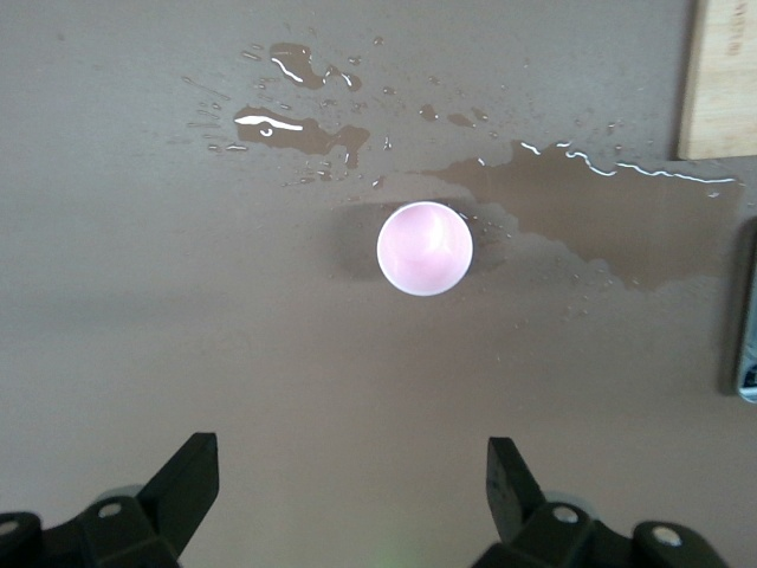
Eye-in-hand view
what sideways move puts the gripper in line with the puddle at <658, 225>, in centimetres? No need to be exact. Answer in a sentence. The left/right gap between the gripper fingers and the puddle at <658, 225> measures 28cm to the right.
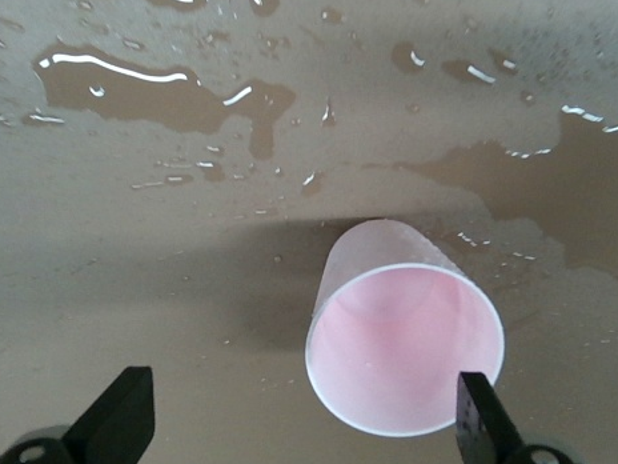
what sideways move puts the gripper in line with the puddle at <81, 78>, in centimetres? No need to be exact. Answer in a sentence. The left/right gap between the gripper fingers and the puddle at <81, 78> measures 11cm to the left.
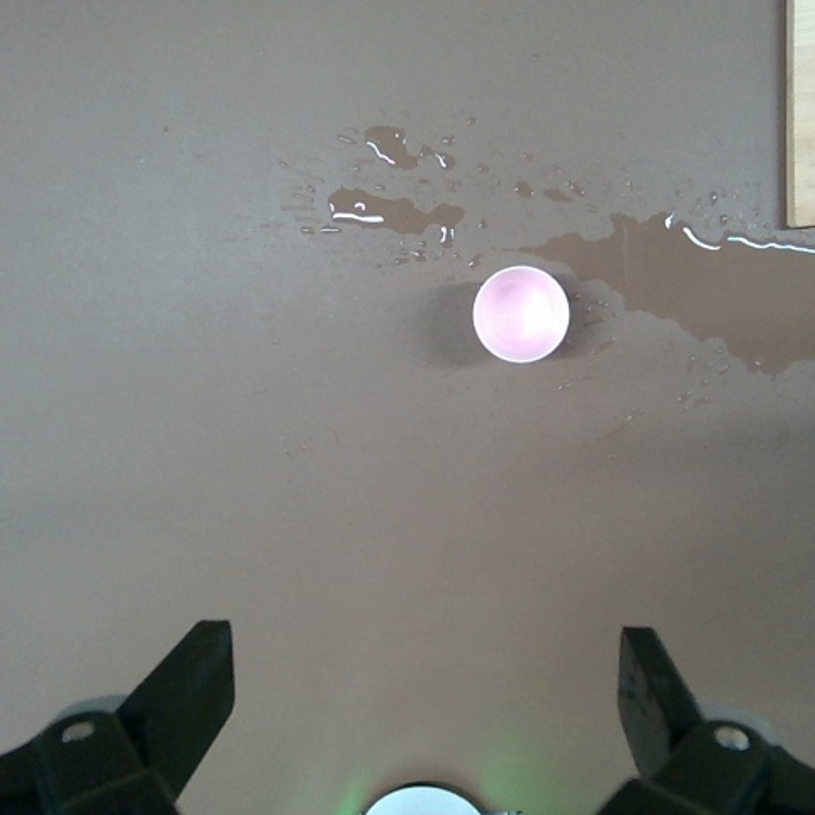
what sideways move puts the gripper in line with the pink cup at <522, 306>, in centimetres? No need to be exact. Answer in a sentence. The left/right gap between the gripper fingers and the pink cup at <522, 306> measures 5cm to the right.
